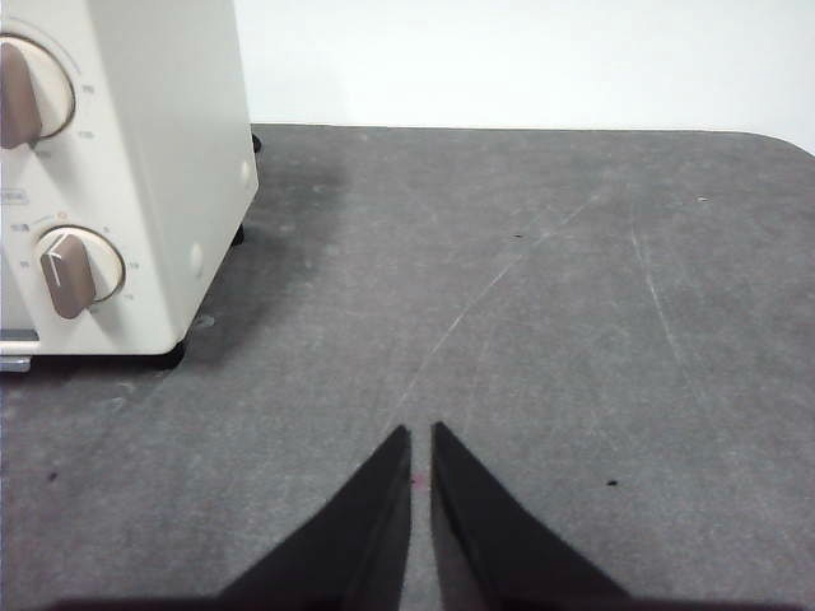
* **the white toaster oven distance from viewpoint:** 9.2in
